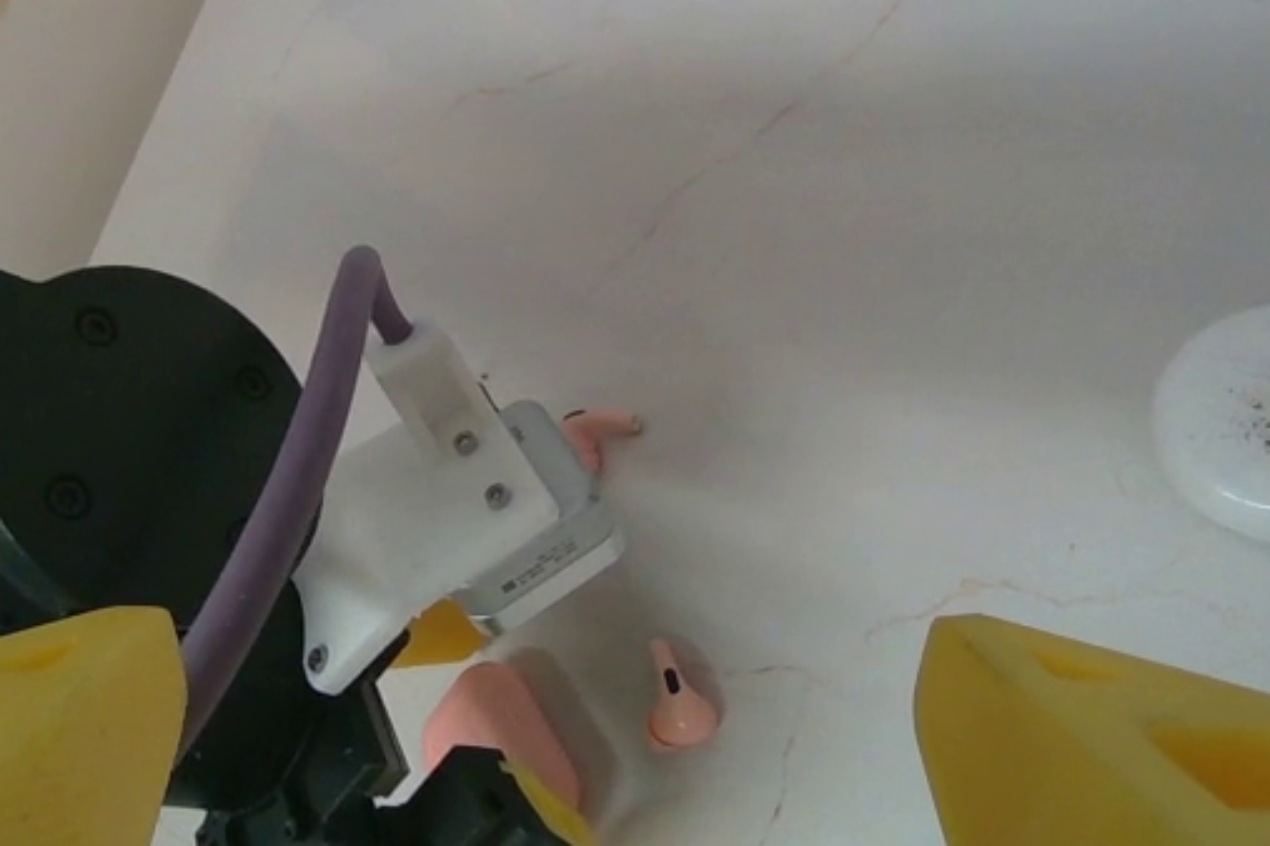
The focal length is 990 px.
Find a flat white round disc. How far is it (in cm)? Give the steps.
Position in the image: (1256, 416)
Edges: (1246, 311), (1246, 536)
Apparent size = 536 - 311 = 225 px
Physical size ~ 4.6 cm
Depth = focal length * physical size / apparent size = 990 * 4.6 / 225 = 20.2 cm
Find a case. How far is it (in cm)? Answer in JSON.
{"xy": [504, 719], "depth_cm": 29.6}
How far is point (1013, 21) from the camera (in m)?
0.285
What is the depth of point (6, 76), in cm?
76.1
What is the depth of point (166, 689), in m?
0.091
